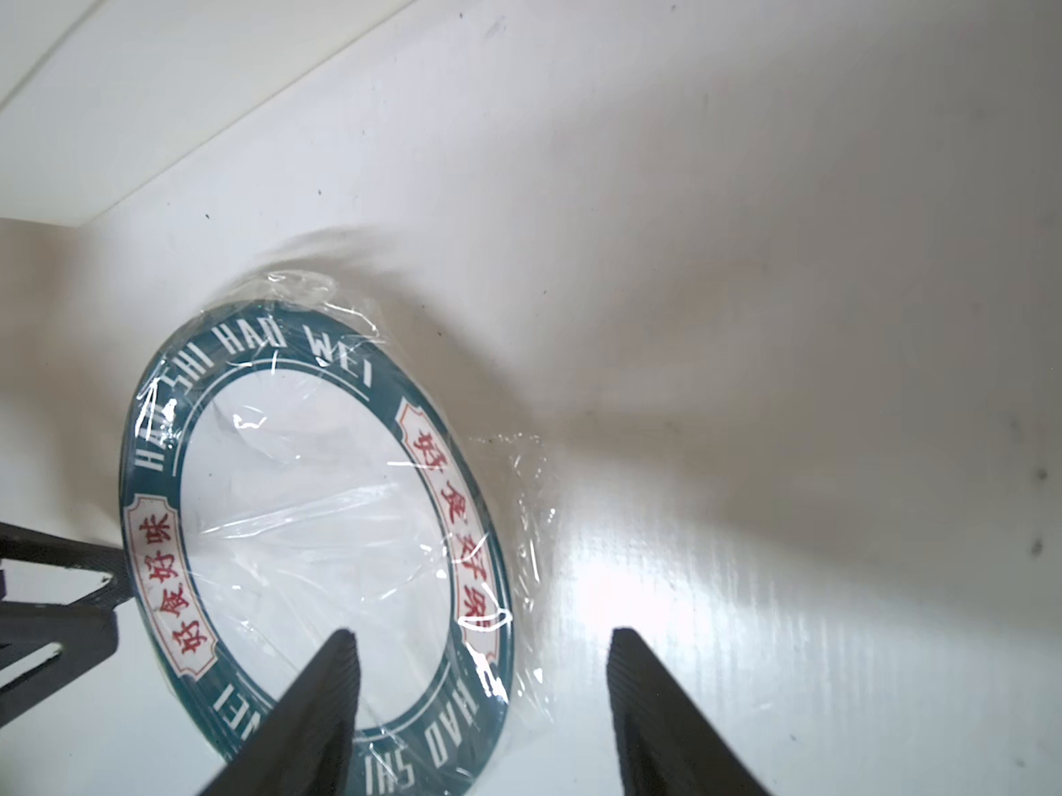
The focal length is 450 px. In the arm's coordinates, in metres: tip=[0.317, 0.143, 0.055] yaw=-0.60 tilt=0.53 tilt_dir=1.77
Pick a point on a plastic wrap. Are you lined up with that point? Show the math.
Plastic wrap: pixel (312, 517)
Spot straight below the gripper: (536, 564)
Offset right in the image ≈ -0.084 m
Offset up in the image ≈ 0.003 m
Image right, in the arm's axes = (cos(yaw), sin(yaw)) = (cos(-0.60), sin(-0.60)) = (0.825, -0.565)
Image up, in the arm's axes = (-sin(yaw), cos(yaw)) = (0.565, 0.825)
Move = offset right × image right + offset up × image up = -0.084 × (0.825, -0.565) + 0.003 × (0.565, 0.825) = (-0.068, 0.050) m
Target = tip + move = (0.317, 0.143) + (-0.068, 0.050) = (0.249, 0.193) m
Distance to move = √((-0.068)² + 0.050²) = 0.084 m
Lined up (within 0.02 m)? 0.084 ≥ 0.02, so no
